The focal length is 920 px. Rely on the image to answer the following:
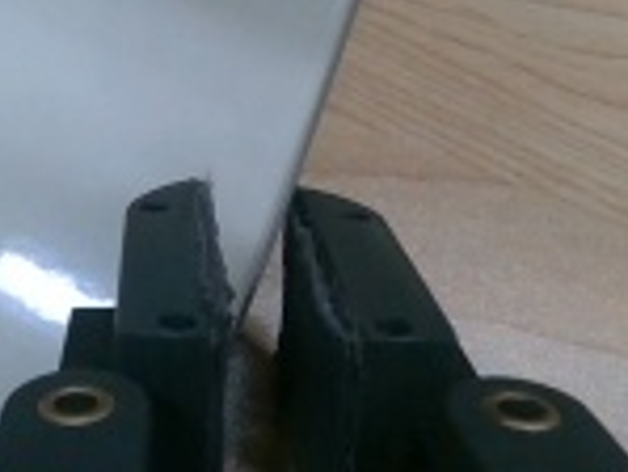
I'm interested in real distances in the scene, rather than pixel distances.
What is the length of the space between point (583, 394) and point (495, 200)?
0.029m

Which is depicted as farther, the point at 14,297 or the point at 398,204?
the point at 398,204

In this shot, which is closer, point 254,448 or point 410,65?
point 254,448

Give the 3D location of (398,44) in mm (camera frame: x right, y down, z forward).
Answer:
(12, -30, 146)

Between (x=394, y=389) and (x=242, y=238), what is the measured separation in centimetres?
3.6

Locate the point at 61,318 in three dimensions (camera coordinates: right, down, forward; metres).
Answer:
(-0.029, 0.010, 0.104)

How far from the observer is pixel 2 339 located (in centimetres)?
10.7

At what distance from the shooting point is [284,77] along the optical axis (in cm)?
13.8

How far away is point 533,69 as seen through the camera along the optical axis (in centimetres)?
14.8

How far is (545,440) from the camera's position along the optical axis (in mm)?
69

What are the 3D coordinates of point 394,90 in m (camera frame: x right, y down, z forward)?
(0.011, -0.022, 0.141)

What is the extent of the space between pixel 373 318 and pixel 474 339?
0.046 meters

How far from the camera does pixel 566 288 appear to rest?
0.422 feet

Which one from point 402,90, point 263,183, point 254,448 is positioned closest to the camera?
point 254,448

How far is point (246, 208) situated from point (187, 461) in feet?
0.135

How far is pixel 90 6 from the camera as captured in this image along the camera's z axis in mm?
137

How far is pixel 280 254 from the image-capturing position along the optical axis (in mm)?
106

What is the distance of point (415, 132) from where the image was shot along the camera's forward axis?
137 millimetres

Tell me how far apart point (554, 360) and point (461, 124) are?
3.8 centimetres

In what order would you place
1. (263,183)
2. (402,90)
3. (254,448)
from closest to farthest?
(254,448) < (263,183) < (402,90)

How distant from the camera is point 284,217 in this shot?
0.102 m

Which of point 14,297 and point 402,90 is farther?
point 402,90

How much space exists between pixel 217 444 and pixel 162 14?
82mm
